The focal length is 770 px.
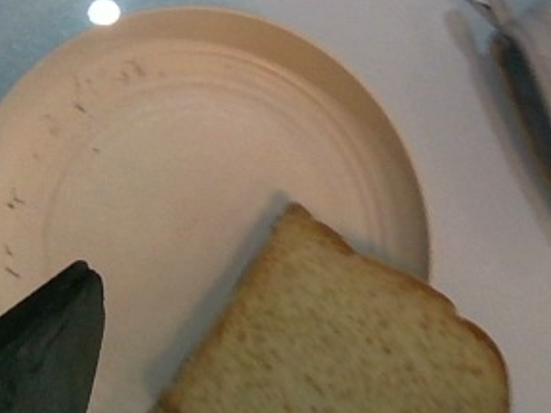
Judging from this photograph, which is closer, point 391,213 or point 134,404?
point 134,404

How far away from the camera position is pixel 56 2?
0.373 m

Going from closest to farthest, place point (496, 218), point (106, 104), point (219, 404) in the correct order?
point (219, 404), point (106, 104), point (496, 218)

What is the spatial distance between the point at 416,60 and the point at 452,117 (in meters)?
0.041

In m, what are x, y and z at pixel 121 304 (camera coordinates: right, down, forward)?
(-0.067, 0.042, 0.346)

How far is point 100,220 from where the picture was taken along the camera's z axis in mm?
352

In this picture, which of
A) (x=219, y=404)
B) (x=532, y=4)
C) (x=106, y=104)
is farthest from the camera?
(x=532, y=4)

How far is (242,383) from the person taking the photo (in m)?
0.325

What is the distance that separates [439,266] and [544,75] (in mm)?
132

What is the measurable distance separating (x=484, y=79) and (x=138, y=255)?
24.3 cm

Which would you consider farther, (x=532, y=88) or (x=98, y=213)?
(x=532, y=88)

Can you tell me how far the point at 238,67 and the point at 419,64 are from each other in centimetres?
12.3

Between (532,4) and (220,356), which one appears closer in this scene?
(220,356)

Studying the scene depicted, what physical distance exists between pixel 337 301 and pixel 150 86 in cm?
13.5

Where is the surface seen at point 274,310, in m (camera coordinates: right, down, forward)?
(0.000, 0.045, 0.344)

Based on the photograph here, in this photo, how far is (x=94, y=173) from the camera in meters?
0.355

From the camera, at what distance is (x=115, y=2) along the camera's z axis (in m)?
0.385

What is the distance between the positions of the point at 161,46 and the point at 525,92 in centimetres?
22.2

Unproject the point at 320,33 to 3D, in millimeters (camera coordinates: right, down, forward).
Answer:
(26, -98, 427)

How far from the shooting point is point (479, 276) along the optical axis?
0.426 metres

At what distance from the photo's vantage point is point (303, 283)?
1.154ft

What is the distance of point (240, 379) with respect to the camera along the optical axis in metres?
0.326

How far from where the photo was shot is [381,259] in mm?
391
